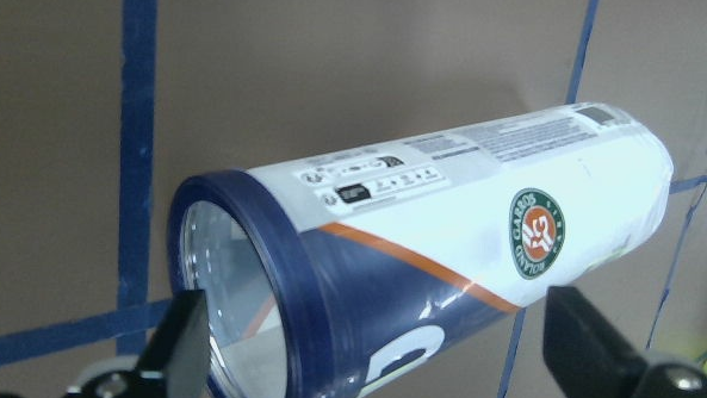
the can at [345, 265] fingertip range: 29mm.
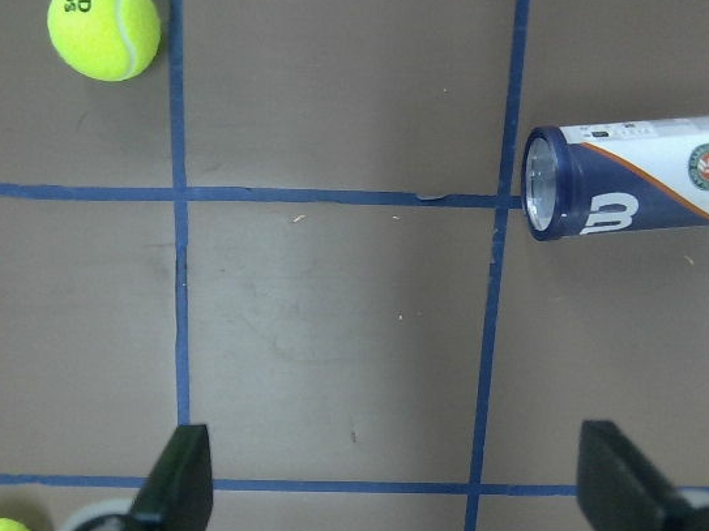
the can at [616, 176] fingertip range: 282mm.
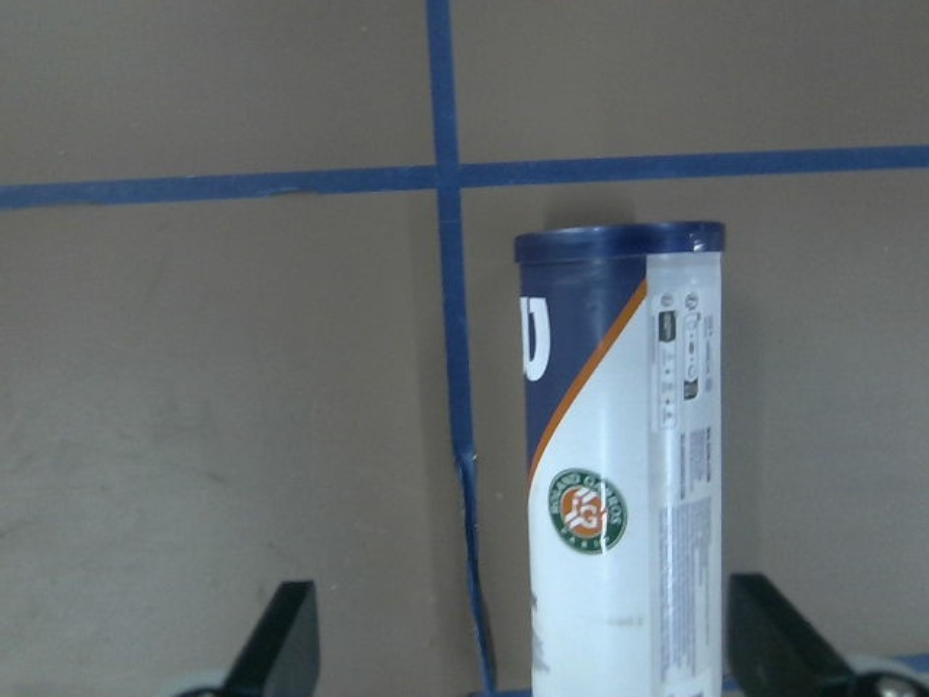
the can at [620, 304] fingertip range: 104mm.
